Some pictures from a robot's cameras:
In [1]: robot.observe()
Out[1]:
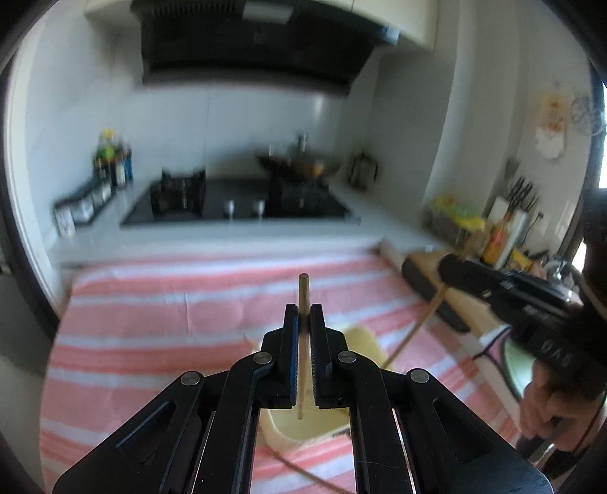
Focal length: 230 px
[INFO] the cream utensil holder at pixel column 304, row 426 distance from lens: 26.5 cm
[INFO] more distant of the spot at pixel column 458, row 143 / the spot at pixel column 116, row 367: The spot at pixel column 458, row 143
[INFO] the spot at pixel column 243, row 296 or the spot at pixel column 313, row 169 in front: The spot at pixel column 243, row 296
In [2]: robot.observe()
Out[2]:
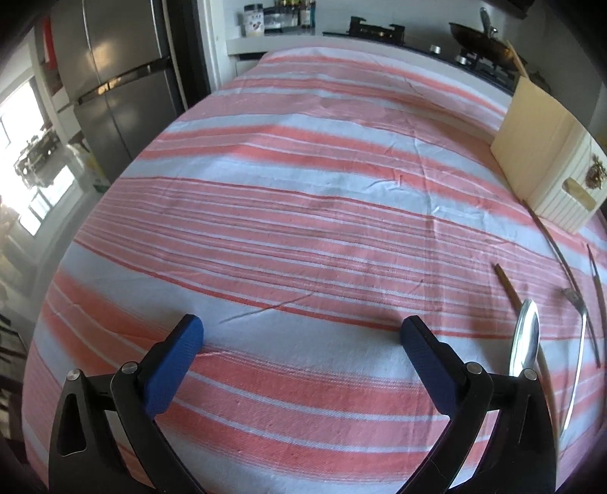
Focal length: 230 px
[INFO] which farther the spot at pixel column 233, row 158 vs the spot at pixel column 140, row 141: The spot at pixel column 140, row 141
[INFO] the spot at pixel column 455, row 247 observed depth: 13.4 cm
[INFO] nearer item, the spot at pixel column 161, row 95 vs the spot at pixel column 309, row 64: The spot at pixel column 309, row 64
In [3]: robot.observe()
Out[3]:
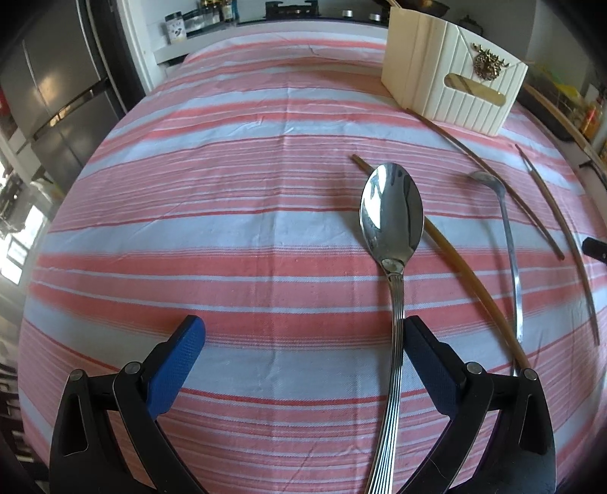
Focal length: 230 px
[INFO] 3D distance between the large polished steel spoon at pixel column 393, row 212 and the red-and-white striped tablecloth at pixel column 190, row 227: 12.8 cm
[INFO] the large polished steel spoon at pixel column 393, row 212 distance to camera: 13.0 cm
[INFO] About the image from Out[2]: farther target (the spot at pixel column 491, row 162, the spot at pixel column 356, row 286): The spot at pixel column 491, row 162
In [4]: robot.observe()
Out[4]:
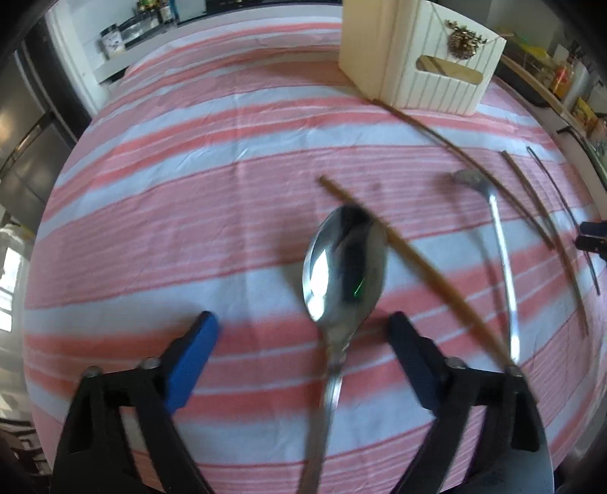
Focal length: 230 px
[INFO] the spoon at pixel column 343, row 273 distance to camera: 11.0 cm
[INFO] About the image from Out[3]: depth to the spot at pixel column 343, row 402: 9.2 cm
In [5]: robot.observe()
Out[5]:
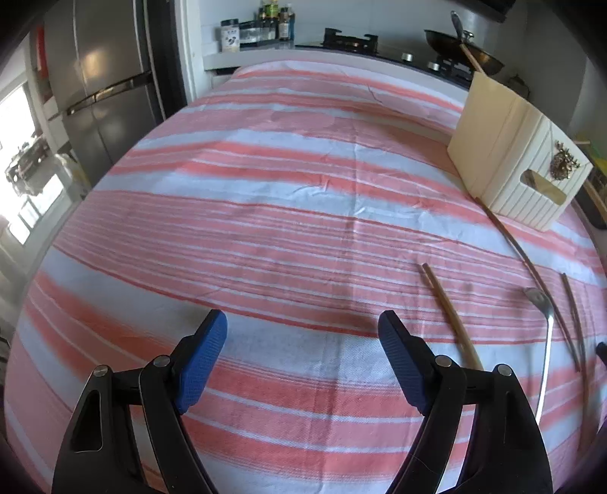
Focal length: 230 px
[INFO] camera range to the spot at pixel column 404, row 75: 40.8 cm
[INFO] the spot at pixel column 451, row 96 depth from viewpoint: 40.4 cm
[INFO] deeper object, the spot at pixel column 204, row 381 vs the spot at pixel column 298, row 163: The spot at pixel column 298, row 163
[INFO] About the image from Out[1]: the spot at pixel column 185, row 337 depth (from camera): 36.2 cm
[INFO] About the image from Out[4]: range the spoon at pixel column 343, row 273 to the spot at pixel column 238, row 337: 6.2 cm
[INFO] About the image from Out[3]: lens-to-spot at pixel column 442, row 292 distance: 11.6 cm
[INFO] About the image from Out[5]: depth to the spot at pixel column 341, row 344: 11.4 cm
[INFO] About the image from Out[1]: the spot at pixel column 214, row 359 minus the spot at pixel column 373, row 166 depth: -68.1 cm
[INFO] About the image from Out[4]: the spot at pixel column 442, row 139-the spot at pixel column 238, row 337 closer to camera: The spot at pixel column 238, row 337
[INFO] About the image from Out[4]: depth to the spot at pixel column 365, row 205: 14.2 cm
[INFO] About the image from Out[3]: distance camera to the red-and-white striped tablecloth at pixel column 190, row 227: 14.2 cm
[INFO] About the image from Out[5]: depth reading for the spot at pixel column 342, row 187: 18.3 cm
